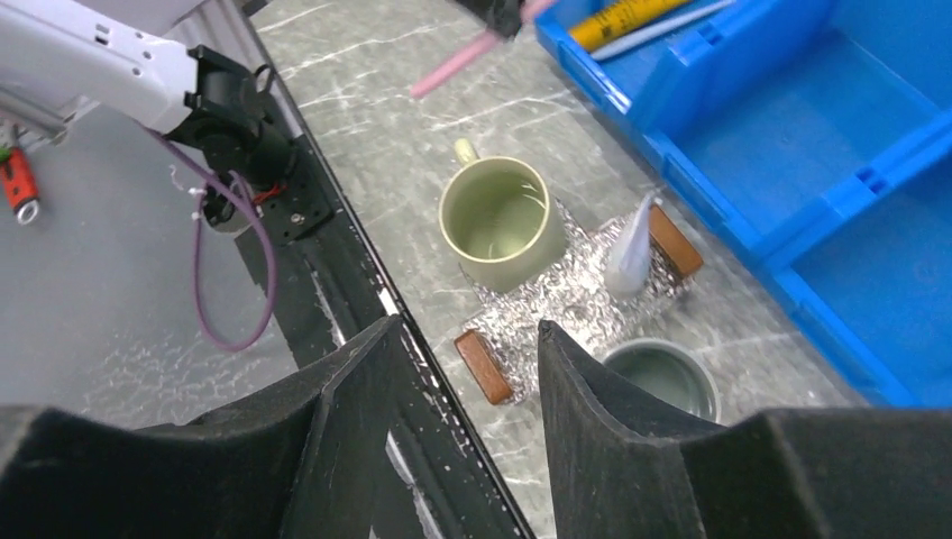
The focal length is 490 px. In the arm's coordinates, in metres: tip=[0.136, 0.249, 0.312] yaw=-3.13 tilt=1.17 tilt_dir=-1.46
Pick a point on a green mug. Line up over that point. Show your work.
Green mug: pixel (501, 219)
Spot straight below the gripper: (561, 383)
Gap right in the image ≈ -0.049 m
Gap up in the image ≈ 0.155 m
Image right, in the arm's axes = (cos(yaw), sin(yaw)) = (cos(-3.13), sin(-3.13)) = (-1.000, -0.012)
Image up, in the arm's axes = (-sin(yaw), cos(yaw)) = (0.012, -1.000)
Move = gap right × image right + gap up × image up = -0.049 × (-1.000, -0.012) + 0.155 × (0.012, -1.000) = (0.051, -0.154) m
Goal = tip + move = (0.136, 0.249) + (0.051, -0.154) = (0.187, 0.095) m
Distance to move = √(0.051² + (-0.154)²) = 0.162 m
Lined up already (within 0.02 m)? 0.162 ≥ 0.02, so no
